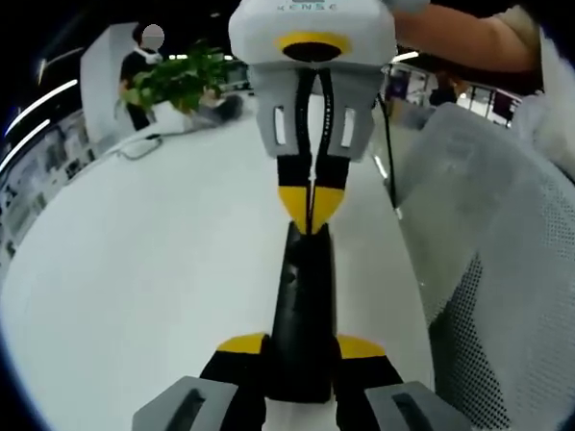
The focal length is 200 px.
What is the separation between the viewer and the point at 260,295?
0.476ft

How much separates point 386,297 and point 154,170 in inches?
17.54

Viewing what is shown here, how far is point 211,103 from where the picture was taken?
1.862ft

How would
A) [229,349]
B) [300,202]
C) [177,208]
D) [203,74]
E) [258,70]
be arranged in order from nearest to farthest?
[229,349]
[258,70]
[300,202]
[177,208]
[203,74]

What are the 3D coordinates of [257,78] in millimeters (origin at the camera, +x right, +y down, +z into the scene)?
(-21, -87, 106)

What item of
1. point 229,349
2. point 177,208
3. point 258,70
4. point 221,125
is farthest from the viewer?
point 221,125

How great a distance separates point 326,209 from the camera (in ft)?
0.49

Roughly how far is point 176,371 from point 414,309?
0.19m

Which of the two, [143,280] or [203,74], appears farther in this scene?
[203,74]

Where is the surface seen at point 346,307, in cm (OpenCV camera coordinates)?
(4.3, 6.7, 13.4)

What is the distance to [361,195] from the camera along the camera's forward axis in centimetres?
24.8

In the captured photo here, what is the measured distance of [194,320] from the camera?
12.7cm

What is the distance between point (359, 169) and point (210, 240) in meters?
0.24

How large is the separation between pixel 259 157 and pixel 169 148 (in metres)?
0.30

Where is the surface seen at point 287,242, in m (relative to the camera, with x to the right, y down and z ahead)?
(0.000, 0.024, 0.174)

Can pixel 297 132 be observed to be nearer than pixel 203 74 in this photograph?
Yes

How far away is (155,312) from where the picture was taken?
0.422 ft

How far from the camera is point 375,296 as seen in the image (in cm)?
13.8

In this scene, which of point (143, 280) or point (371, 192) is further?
point (371, 192)

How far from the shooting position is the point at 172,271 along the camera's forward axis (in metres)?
0.16

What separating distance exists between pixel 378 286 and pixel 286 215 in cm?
11.9

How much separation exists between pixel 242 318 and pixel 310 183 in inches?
4.35

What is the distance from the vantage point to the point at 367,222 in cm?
20.7
